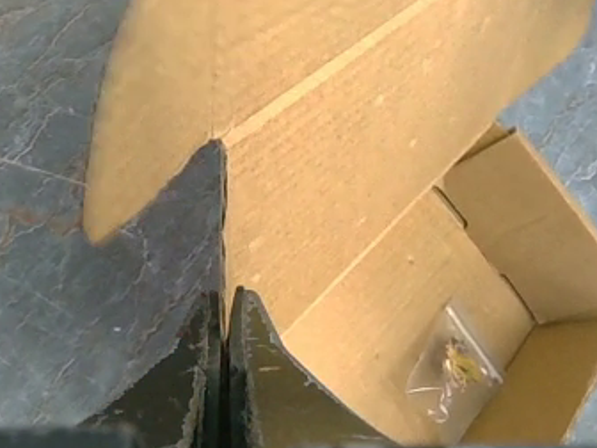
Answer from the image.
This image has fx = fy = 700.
Pixel (x=20, y=278) is farther from the camera than pixel (x=288, y=221) by 0.084 m.
The range from the camera to pixel (x=23, y=105) is 0.264 m.
From where the picture was taken, pixel (x=473, y=381) is about 0.315 m away.
Measured from the camera, pixel (x=57, y=207) is 0.262 m away.
The camera depth at pixel (x=437, y=344) is 0.311 m.
Measured from the camera, pixel (x=430, y=235) is 0.319 m away.
